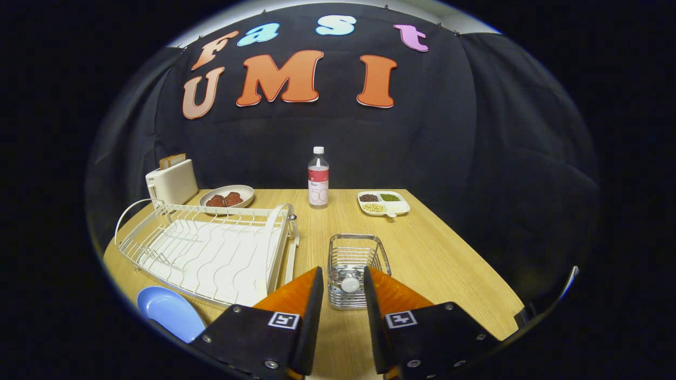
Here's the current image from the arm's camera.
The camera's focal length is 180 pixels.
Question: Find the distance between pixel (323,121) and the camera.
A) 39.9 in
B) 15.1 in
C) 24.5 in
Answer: C

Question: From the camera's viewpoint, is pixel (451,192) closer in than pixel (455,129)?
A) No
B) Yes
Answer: A

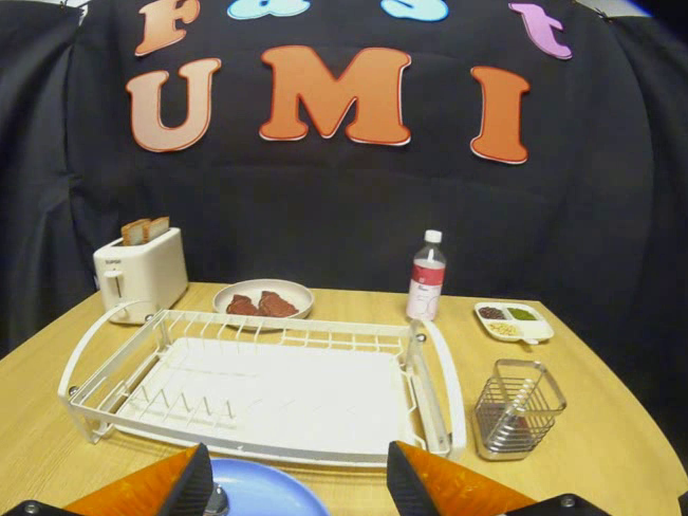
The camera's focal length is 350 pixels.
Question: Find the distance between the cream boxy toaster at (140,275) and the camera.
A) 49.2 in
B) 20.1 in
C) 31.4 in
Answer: B

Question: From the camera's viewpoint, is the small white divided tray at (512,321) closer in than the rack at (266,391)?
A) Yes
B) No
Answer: B

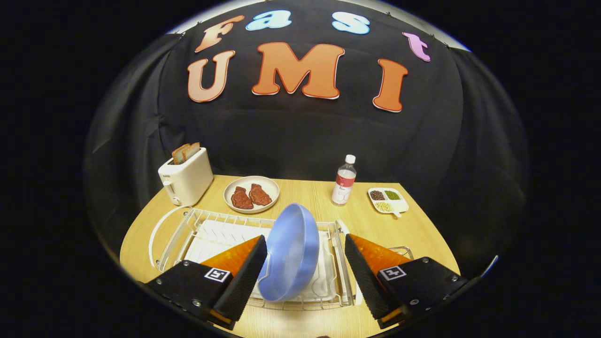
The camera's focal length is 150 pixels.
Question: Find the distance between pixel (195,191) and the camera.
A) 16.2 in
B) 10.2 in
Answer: A

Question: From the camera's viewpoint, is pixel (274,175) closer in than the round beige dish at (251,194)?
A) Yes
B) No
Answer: B

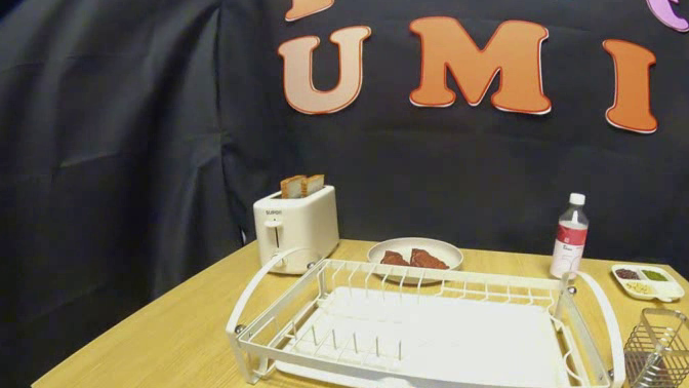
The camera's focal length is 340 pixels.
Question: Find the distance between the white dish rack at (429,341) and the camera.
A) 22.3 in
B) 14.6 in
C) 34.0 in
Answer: B

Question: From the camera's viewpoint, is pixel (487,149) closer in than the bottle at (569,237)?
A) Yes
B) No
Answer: B

